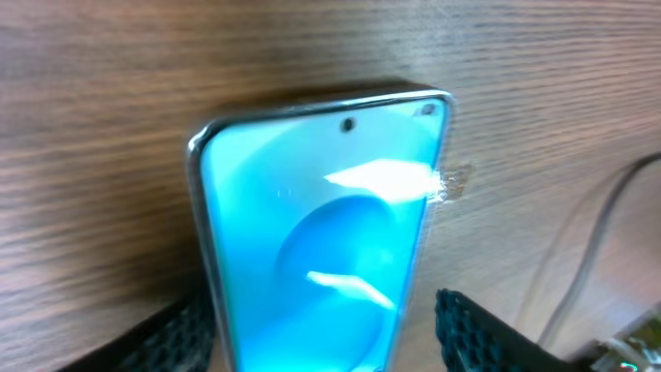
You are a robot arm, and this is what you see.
If I want the fingers aimed exactly at the phone, how do I shift them without going forward (centimetres)? Number only. Positive means right and down.
=> [+0, -4]
